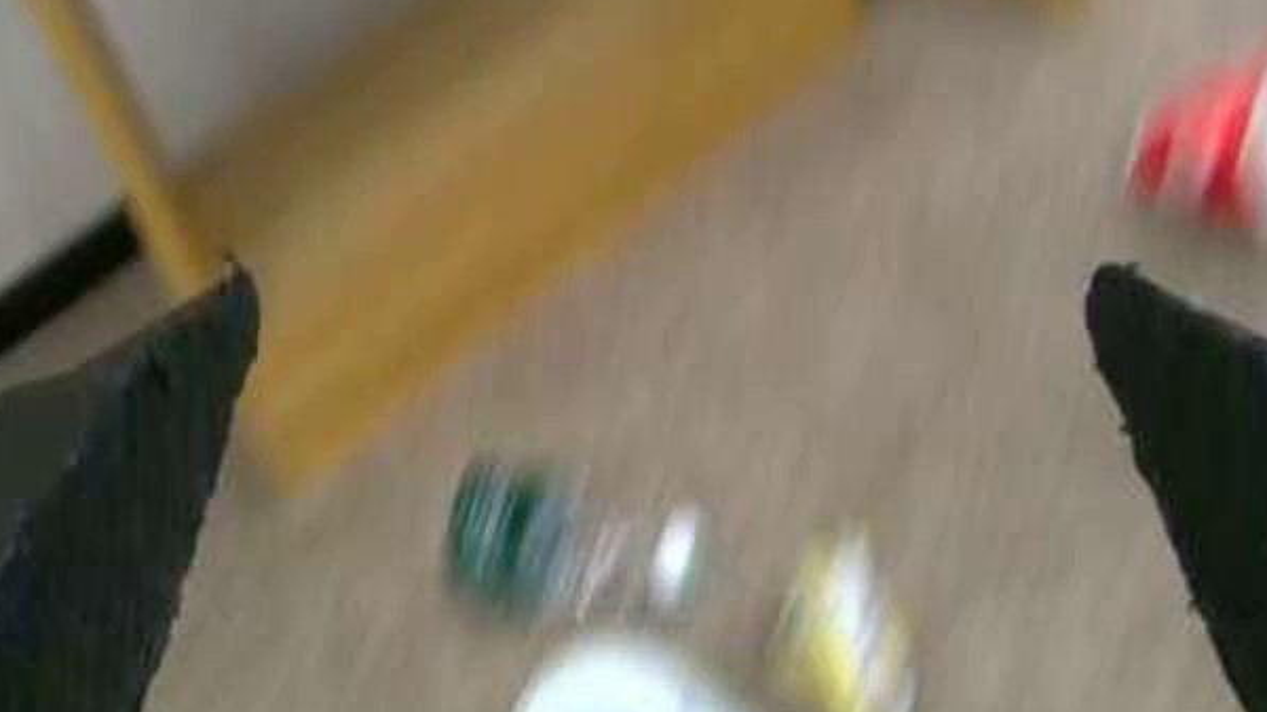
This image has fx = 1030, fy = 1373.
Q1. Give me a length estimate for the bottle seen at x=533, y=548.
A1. Roughly 5.8 inches

